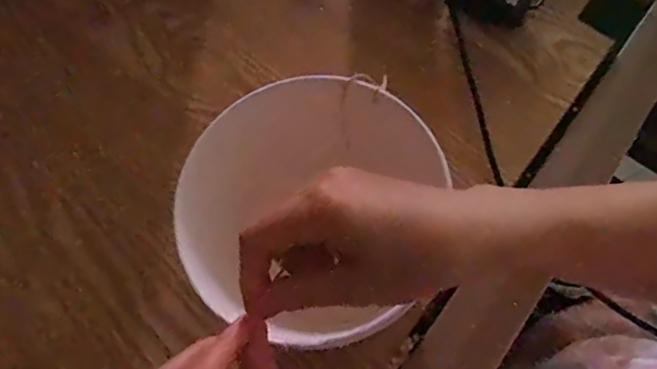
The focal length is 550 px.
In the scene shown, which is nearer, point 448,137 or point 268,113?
point 268,113

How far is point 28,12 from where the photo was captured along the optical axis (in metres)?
0.557

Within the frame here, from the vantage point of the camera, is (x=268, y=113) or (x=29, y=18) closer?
(x=268, y=113)

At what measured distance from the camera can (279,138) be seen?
1.147 ft

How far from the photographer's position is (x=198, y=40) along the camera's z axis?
522 millimetres

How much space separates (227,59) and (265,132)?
0.636ft

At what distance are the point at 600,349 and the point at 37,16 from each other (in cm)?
61.2

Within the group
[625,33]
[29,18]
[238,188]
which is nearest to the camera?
[238,188]

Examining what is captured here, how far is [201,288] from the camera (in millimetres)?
319

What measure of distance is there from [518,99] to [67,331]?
0.423 meters

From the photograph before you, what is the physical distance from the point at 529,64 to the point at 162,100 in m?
0.337

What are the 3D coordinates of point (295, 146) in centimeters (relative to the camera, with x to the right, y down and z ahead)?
(-2.0, -2.5, 35.1)

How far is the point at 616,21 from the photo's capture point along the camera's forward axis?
18.56 inches

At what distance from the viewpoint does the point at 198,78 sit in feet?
1.668

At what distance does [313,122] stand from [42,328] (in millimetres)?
281

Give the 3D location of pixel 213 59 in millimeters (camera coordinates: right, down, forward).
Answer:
(-104, -119, 515)

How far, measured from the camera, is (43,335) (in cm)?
45.8

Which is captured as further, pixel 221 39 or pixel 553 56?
pixel 221 39

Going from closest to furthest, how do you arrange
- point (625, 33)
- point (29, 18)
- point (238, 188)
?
point (238, 188)
point (625, 33)
point (29, 18)

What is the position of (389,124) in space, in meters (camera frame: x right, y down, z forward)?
(0.040, -0.039, 0.343)

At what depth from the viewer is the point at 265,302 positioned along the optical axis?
268mm

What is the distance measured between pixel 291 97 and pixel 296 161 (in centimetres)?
4.1

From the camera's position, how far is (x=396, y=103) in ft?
1.107
